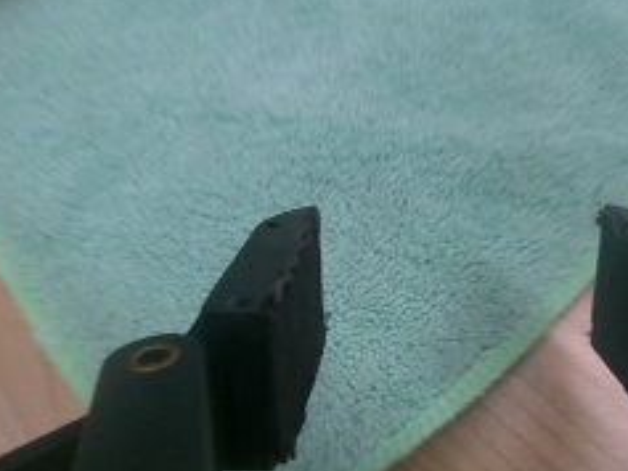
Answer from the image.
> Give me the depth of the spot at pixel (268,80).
186 mm.
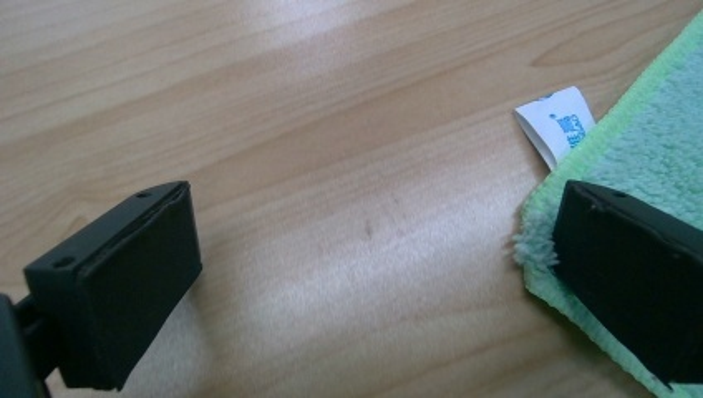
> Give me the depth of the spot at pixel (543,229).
90 mm.
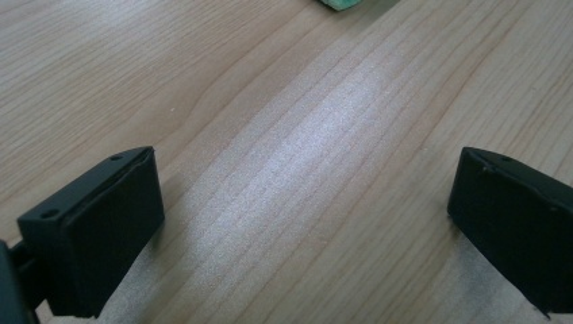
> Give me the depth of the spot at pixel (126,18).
128 mm.
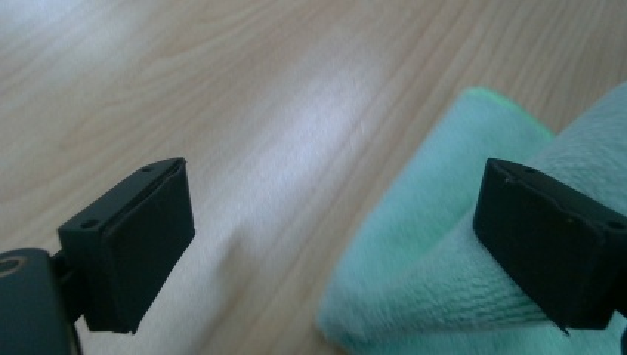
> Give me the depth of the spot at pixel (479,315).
86 mm.
